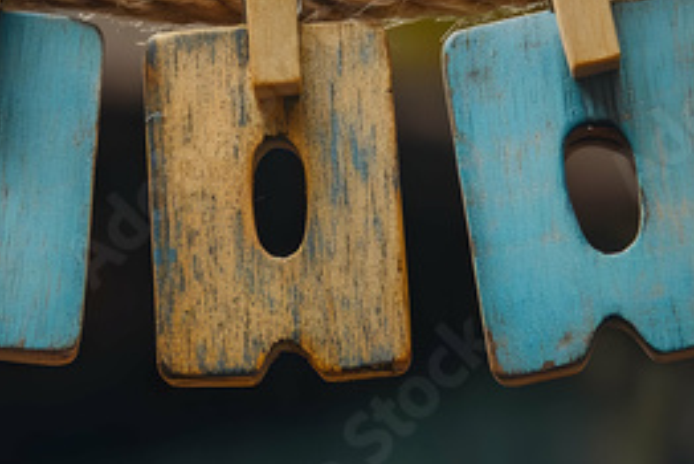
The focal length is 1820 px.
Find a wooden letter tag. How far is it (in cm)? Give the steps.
Pixel: (536, 205)
Edges: (552, 14), (655, 356)
Size in the image = sqrt((655 - 552)^2 + (356 - 14)^2) = 357 px
Real size: about 10.5 cm
Depth = focal length * real size / size in the image = 1820 * 10.5 / 357 = 53.5 cm
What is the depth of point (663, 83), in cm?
54.4
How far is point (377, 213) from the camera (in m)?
0.537
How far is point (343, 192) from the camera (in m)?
0.539
